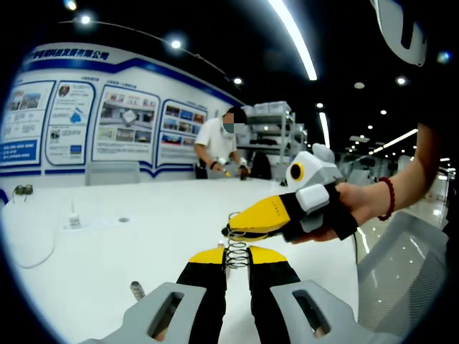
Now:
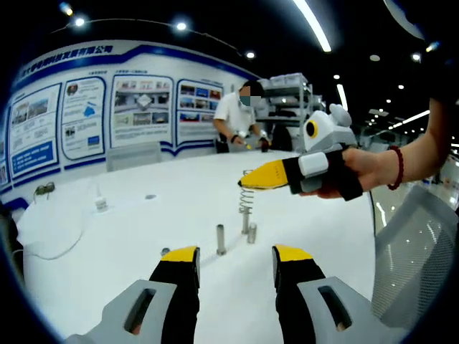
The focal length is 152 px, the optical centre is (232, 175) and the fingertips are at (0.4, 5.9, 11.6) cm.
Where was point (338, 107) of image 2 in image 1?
[321, 147]
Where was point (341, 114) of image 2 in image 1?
[325, 153]
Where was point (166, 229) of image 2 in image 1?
[140, 257]
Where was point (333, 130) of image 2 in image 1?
[322, 166]
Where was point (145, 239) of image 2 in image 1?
[117, 266]
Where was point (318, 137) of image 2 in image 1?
[306, 177]
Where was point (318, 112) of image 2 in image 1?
[303, 153]
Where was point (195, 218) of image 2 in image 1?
[169, 247]
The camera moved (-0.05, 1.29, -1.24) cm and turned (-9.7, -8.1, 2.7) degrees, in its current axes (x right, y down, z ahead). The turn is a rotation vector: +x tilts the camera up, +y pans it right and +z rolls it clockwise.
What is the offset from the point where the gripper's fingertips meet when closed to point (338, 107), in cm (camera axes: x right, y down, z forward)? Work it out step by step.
Same point in image 1: (321, 147)
Lens distortion: too large to triangulate
Estimated depth: about 16.8 cm
Right of the camera: about 15.5 cm
Down from the camera: about -10.1 cm
From the fingertips = (right, down, depth) - fingertips = (15.5, -10.1, 16.8) - (0.4, 5.9, 11.6) = (15.1, -16.0, 5.2) cm
Between the fingers? no
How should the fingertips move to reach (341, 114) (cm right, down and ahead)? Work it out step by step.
Same point in image 1: (325, 153)
Lens distortion: too large to triangulate
Estimated depth: about 16.6 cm
Right of the camera: about 15.8 cm
Down from the camera: about -8.9 cm
From the fingertips = (right, down, depth) - fingertips = (15.8, -8.9, 16.6) - (0.4, 5.9, 11.6) = (15.4, -14.8, 5.0) cm
Between the fingers? no
